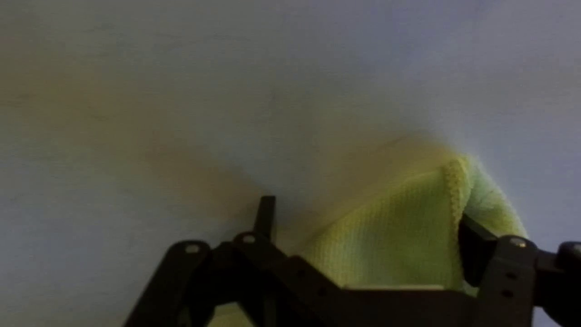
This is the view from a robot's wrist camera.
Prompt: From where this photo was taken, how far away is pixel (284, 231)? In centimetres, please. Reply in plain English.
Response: In camera coordinates, pixel (284, 231) has a depth of 16.9 centimetres.

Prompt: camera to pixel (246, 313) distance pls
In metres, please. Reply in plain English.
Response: Measured from the camera, pixel (246, 313) is 0.116 metres away.

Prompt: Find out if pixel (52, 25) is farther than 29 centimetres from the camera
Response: No.

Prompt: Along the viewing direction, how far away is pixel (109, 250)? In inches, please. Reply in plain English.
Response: From the lens, pixel (109, 250) is about 6.8 inches away.

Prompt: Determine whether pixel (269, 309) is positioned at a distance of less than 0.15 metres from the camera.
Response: Yes.

